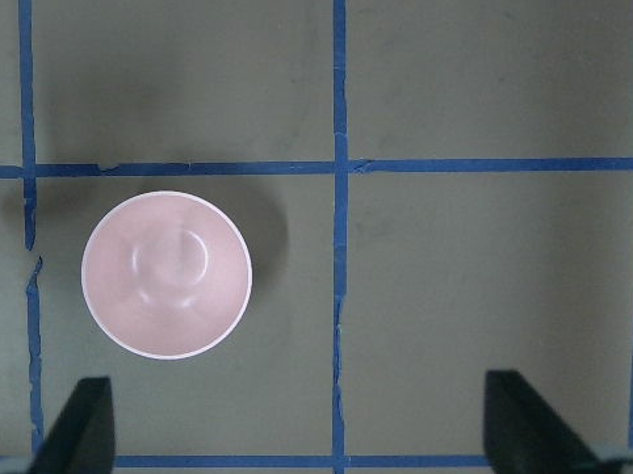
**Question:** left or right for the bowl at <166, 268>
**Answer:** Pretty sure it's left.

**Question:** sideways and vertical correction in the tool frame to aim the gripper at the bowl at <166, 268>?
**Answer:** Move the gripper 80 mm to the left and 52 mm down.

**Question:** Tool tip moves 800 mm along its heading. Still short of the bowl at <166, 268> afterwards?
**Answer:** no

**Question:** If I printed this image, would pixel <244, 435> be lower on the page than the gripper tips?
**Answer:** Yes.

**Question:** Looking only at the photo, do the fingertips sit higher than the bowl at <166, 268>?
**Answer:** No.

